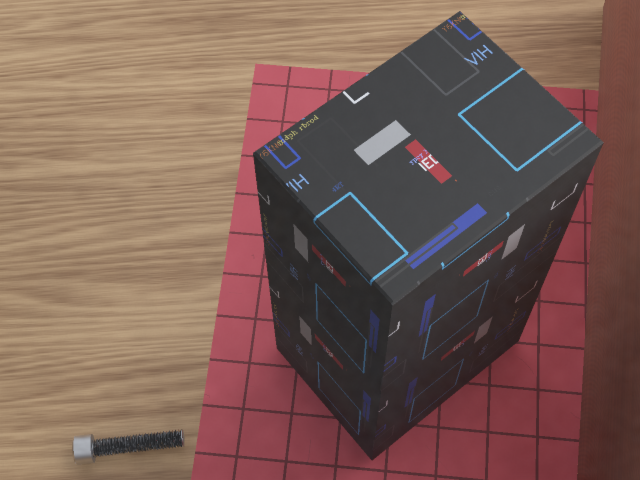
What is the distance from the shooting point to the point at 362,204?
1.086 feet

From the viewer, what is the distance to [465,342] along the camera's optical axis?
421mm

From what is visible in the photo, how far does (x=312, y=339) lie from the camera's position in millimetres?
426

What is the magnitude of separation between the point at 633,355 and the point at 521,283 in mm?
49

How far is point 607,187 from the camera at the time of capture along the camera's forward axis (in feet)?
1.614

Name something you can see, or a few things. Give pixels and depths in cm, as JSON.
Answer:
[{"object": "box", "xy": [416, 226], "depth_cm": 32.8}]

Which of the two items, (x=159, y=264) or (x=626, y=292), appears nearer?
(x=626, y=292)

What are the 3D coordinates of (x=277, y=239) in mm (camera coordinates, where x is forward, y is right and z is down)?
(379, -15, 0)

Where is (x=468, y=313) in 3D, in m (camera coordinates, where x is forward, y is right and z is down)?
(0.389, 0.053, 0.026)

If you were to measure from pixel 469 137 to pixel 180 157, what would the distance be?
23.1cm

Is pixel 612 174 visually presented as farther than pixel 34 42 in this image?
No

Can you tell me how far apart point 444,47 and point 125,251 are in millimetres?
220

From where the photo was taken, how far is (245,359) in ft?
1.616

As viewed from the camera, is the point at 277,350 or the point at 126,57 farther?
the point at 126,57

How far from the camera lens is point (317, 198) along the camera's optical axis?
0.332 meters

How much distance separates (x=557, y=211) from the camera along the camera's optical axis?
1.202 feet

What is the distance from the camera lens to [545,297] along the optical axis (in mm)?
505

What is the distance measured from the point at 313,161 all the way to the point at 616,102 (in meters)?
0.216
